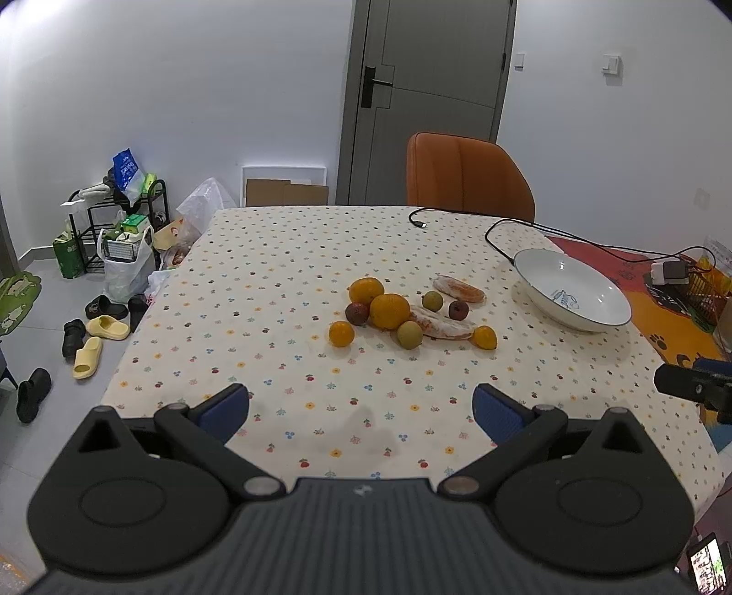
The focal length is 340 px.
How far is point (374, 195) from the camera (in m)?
1.787
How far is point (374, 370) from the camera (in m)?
0.306
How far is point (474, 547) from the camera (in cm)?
4.2
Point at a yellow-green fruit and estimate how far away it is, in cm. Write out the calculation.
Pixel: (410, 333)
Opposite edges: (404, 322), (415, 347)
Apparent size = √((415 − 404)² + (347 − 322)²) = 27 px
Actual size ≈ 2.7 cm
Depth = focal length × actual size ÷ apparent size = 340 × 2.7 ÷ 27 = 34.0 cm
